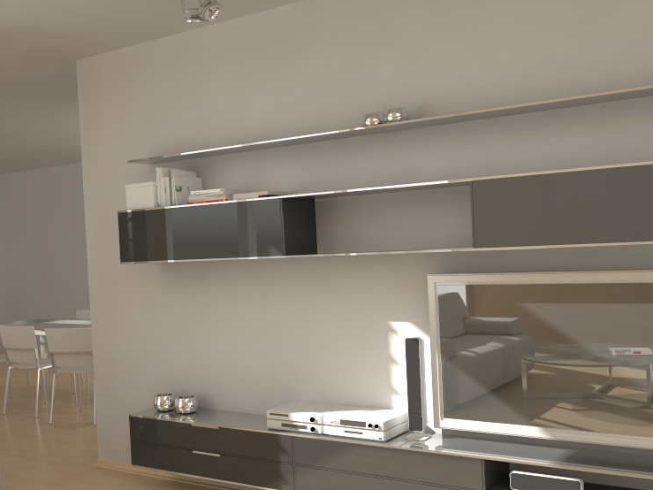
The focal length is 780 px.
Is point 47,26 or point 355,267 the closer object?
point 355,267

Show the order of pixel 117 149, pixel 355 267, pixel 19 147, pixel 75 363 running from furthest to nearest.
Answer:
pixel 19 147 → pixel 75 363 → pixel 117 149 → pixel 355 267

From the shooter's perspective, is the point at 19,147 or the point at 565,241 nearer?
the point at 565,241

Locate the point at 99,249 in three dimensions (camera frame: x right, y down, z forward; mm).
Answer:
(-1493, 32, 5119)

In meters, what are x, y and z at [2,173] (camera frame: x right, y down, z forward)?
(-4.91, -1.08, 11.79)

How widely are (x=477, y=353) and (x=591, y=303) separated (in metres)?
0.57

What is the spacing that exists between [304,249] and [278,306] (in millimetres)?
431

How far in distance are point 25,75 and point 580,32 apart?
3.87m

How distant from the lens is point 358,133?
3.90 metres

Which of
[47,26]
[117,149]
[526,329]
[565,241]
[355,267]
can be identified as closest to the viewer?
[565,241]

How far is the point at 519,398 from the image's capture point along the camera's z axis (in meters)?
3.50

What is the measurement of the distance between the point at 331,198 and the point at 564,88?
4.21 feet

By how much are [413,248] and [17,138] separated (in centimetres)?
599

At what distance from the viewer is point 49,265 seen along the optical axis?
11327 millimetres

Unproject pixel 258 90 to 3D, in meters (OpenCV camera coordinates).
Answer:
(-0.38, -0.85, 4.36)

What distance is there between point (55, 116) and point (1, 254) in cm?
553

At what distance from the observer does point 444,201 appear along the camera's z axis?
3.77 metres

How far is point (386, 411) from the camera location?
3.90 metres

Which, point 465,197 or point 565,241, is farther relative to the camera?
point 465,197

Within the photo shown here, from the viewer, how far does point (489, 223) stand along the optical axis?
333 cm

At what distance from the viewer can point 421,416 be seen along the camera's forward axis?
3.72 metres

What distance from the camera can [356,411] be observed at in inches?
155

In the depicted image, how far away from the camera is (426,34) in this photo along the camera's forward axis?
12.5 feet
